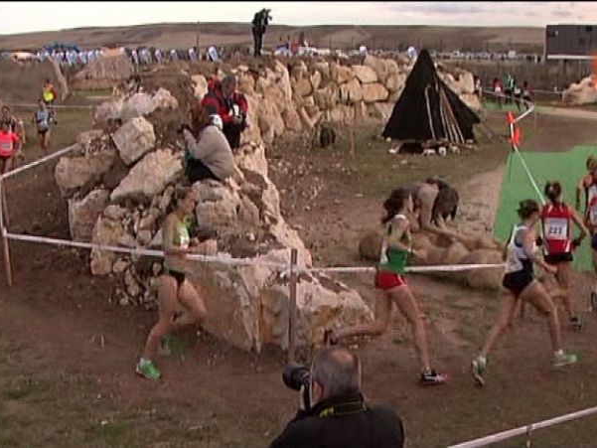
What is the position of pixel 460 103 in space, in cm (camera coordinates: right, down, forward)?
(407, -302, 2357)

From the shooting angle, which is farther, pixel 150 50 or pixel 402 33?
pixel 402 33

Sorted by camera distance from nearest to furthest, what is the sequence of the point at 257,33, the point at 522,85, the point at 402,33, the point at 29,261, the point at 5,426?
1. the point at 5,426
2. the point at 29,261
3. the point at 257,33
4. the point at 402,33
5. the point at 522,85

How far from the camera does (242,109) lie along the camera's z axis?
41.7 ft

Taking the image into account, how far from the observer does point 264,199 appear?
10092 millimetres

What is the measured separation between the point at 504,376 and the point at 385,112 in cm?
2146

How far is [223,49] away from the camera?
69.1 feet

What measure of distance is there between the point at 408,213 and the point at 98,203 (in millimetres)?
3723

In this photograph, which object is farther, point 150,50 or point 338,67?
point 338,67

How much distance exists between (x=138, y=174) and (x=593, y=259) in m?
4.85

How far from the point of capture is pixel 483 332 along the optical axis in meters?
8.82

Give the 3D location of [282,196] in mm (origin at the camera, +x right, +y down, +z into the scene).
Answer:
(-255, -446, 15091)

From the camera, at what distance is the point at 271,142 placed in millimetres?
20292

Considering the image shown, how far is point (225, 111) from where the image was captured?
11.7 metres

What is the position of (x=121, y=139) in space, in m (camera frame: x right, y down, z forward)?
(-2.04, -0.98, 10.90)

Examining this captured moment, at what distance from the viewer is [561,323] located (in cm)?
900

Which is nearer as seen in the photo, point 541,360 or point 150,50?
point 541,360

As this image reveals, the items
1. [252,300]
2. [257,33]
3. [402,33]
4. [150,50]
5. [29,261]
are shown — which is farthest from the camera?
[402,33]

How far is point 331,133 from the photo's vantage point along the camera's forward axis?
22.1m

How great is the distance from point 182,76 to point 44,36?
6.94 meters

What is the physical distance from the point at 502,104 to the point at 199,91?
962 inches

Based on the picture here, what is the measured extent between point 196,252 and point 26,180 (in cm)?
793

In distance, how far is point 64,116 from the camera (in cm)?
2878
